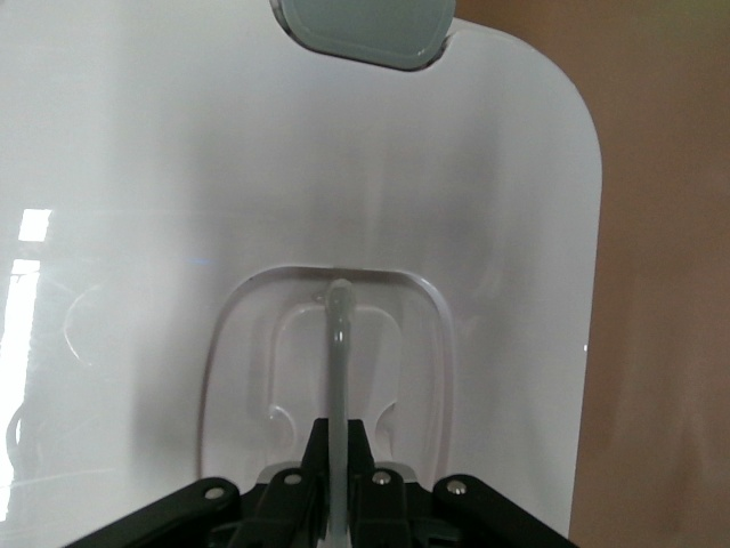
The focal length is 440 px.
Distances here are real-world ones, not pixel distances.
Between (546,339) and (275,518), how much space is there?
158 millimetres

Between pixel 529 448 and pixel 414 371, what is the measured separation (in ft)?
0.227

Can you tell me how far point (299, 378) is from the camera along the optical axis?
18.0 cm

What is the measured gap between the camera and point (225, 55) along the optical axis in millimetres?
166

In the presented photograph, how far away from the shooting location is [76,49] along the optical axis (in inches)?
5.90

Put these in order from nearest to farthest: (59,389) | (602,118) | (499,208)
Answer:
(59,389) < (499,208) < (602,118)

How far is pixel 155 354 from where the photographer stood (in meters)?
0.166

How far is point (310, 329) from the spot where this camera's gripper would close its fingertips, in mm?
47

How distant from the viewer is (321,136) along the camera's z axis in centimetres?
17.9

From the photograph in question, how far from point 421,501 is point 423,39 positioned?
172 mm

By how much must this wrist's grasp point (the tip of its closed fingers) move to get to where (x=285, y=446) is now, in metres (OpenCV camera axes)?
(-0.023, 0.006, 0.014)

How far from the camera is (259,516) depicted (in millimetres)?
94

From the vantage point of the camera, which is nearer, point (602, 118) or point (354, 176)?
point (354, 176)

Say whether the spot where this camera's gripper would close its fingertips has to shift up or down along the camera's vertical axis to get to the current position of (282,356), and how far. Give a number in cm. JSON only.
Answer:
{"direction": "up", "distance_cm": 3.1}

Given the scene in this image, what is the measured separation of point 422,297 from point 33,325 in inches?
5.75

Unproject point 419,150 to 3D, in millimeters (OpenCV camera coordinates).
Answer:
(22, -56, 191)

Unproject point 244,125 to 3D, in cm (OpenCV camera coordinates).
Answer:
(-4.8, -6.0, 17.0)

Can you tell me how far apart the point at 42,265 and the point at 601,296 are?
1.348 feet

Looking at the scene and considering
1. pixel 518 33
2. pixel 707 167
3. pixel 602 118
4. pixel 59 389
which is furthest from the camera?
pixel 707 167

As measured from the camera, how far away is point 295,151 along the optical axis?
177mm

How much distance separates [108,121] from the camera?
156 mm

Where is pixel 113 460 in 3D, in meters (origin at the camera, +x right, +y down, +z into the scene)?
(-0.093, 0.066, 0.159)

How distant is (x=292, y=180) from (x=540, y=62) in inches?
4.96

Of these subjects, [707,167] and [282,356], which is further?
[707,167]

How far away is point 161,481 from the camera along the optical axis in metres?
0.164

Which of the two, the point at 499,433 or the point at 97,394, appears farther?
the point at 499,433

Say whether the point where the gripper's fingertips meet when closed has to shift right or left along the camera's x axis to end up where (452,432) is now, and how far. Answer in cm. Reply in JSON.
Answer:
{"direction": "right", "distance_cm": 4.9}
